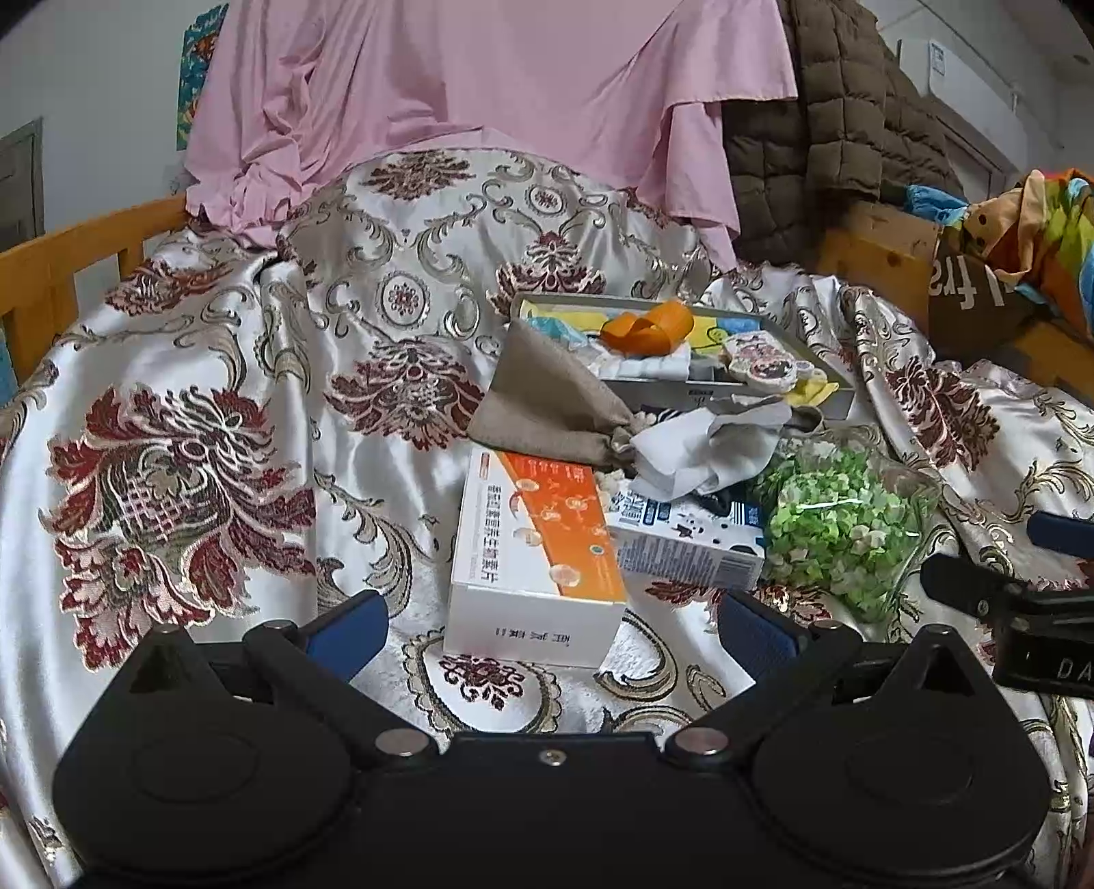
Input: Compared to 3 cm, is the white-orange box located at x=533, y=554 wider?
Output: yes
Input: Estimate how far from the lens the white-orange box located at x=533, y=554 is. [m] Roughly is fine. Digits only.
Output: 0.23
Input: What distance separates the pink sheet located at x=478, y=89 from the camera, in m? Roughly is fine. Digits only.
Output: 0.84
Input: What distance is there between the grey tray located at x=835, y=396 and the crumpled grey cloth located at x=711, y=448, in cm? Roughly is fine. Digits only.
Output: 24
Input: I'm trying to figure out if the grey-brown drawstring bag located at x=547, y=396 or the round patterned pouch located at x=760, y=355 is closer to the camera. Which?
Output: grey-brown drawstring bag
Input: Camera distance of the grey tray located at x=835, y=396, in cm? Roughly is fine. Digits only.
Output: 46
